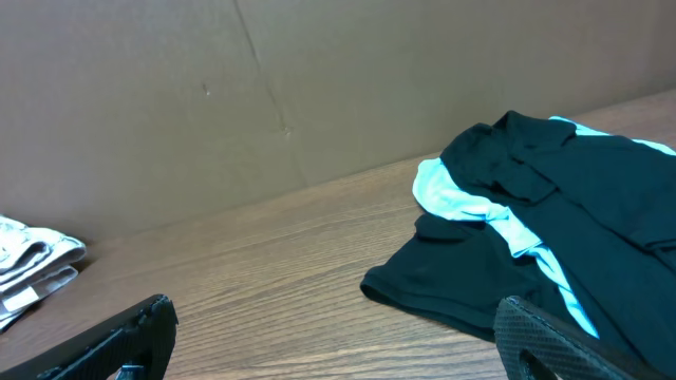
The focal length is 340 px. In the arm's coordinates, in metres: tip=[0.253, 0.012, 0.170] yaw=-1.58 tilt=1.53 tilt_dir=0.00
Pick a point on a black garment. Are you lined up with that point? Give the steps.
Black garment: pixel (445, 280)
Where the gripper would land if it went straight down: below the picture
Gap right in the picture ≈ 0.054 m
Gap up in the picture ≈ 0.186 m
Picture right, in the arm's axes = (cos(yaw), sin(yaw)) = (cos(-1.58), sin(-1.58)) = (-0.009, -1.000)
Picture up, in the arm's axes = (-sin(yaw), cos(yaw)) = (1.000, -0.009)
Move = gap right × picture right + gap up × picture up = 0.054 × (-0.009, -1.000) + 0.186 × (1.000, -0.009) = (0.186, -0.056) m
New position = tip + move = (0.253, 0.012) + (0.186, -0.056) = (0.439, -0.044) m
Distance to move = √(0.186² + (-0.056)²) = 0.194 m
Lined up (within 0.02 m)? 0.194 ≥ 0.02, so no
